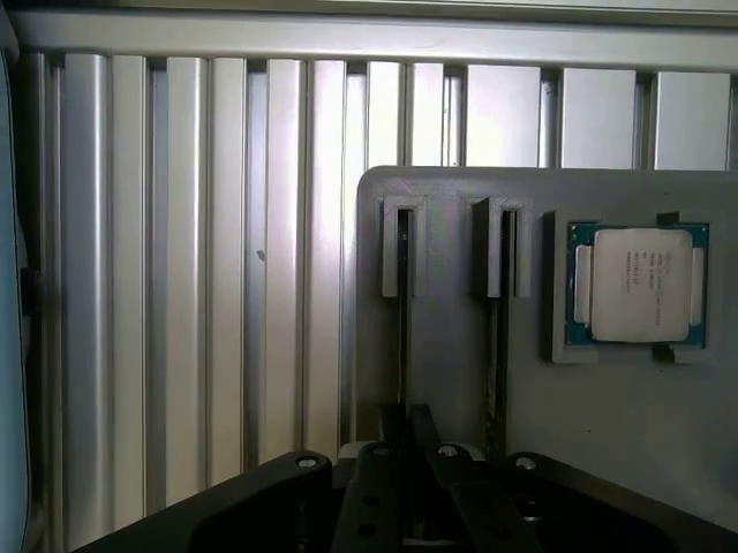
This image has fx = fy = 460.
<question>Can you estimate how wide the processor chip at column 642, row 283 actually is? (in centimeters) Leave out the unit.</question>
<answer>3.9</answer>
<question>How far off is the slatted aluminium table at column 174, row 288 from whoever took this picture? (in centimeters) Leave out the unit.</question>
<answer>18.5</answer>
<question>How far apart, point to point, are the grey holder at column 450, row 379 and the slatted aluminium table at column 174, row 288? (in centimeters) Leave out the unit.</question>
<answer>11.7</answer>
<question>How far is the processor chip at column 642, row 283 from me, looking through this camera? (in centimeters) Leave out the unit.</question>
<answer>16.5</answer>
